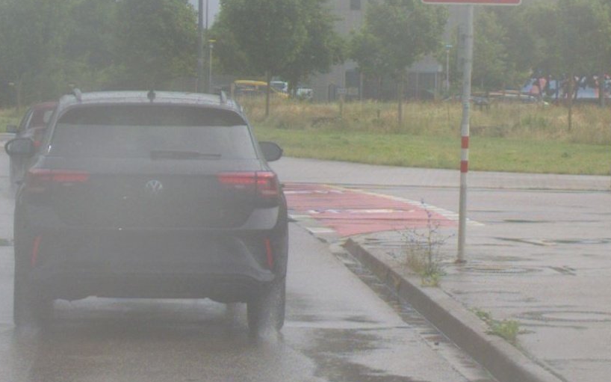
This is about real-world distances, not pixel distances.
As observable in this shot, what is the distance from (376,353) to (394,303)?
3.20 metres

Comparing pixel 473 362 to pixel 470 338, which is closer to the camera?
pixel 473 362

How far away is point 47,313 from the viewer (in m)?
15.6

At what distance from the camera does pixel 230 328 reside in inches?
614

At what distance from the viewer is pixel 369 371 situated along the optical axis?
15.6 meters

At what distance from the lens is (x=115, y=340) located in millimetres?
15634

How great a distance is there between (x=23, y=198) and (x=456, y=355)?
9.19 feet

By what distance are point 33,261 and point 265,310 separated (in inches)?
60.0

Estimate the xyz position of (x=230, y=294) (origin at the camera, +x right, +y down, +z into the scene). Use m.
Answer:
(-0.46, 0.62, 15.59)

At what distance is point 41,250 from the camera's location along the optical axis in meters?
15.5

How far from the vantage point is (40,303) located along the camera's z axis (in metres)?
15.6

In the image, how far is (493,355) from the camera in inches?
600

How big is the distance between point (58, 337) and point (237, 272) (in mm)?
1172

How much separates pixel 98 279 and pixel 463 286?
4052mm

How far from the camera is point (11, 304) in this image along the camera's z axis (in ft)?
50.7

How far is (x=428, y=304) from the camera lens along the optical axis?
19048 mm

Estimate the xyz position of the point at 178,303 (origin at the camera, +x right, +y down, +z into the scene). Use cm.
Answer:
(-77, 68, 1561)

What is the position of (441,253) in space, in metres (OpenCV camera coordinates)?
(1.11, 0.50, 20.80)

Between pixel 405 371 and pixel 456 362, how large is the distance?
1.01ft
